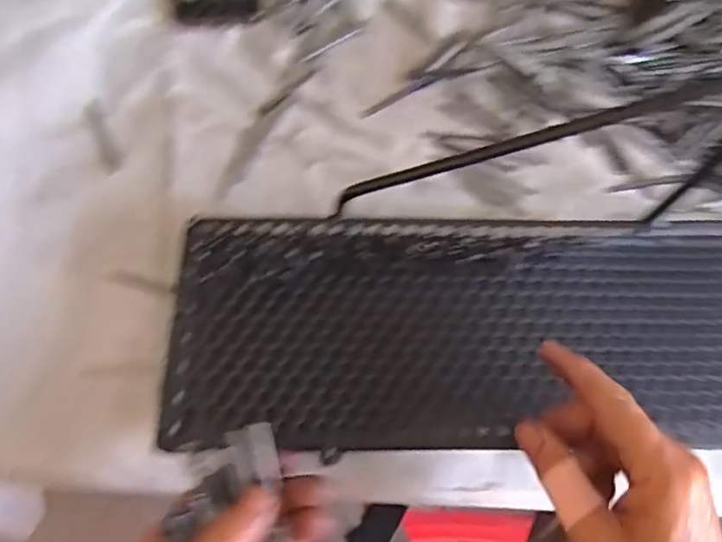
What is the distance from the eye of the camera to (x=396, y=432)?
32.5 centimetres

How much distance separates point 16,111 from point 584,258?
440 millimetres

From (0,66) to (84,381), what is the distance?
0.835 feet

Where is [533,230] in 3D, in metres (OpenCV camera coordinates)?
(0.114, -0.026, 0.356)

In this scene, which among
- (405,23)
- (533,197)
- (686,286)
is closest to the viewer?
(686,286)

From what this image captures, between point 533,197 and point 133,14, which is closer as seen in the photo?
point 533,197

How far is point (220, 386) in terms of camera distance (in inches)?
13.42

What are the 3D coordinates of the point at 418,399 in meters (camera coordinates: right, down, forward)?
(0.035, 0.075, 0.328)

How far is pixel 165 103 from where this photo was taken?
469 mm

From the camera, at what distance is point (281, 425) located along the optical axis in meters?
0.332

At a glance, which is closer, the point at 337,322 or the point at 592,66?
the point at 337,322

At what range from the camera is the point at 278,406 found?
33.6 centimetres

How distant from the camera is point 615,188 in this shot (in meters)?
0.423

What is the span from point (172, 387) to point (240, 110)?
23.1 centimetres

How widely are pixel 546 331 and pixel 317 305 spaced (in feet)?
0.465

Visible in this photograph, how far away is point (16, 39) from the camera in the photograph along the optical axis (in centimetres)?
47.5

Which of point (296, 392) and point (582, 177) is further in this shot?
point (582, 177)

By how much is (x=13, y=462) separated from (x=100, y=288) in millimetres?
128

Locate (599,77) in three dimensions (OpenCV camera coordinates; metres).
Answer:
(0.200, -0.161, 0.446)

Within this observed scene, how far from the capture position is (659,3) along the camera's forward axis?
0.444 meters

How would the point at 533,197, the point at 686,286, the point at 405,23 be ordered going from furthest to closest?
the point at 405,23 → the point at 533,197 → the point at 686,286

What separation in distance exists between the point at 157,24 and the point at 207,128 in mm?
106

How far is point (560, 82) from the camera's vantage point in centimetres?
45.2
